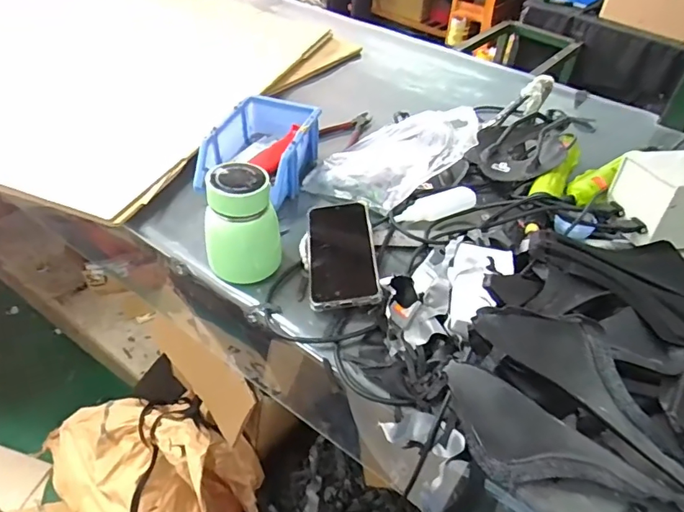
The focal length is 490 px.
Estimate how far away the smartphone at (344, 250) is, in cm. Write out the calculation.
Opposite edges: (345, 203), (344, 307)
Actual size across the view ≈ 12.2 cm
Size in pixels = sqrt((345 - 344)^2 + (307 - 203)^2) = 104 px
Distance from the camera = focal length * actual size / size in pixels = 490 * 12.2 / 104 = 57.5 cm
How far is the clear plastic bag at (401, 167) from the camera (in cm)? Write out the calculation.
Opposite edges: (312, 194), (472, 108)
Actual size across the view ≈ 23.7 cm
Size in pixels = sqrt((472 - 312)^2 + (194 - 108)^2) = 182 px
Distance from the camera = focal length * actual size / size in pixels = 490 * 23.7 / 182 = 63.8 cm
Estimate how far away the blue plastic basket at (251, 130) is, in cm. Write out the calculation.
Opposite edges: (204, 139), (314, 165)
Actual size across the view ≈ 15.9 cm
Size in pixels = sqrt((314 - 204)^2 + (165 - 139)^2) = 113 px
Distance from the camera = focal length * actual size / size in pixels = 490 * 15.9 / 113 = 68.9 cm
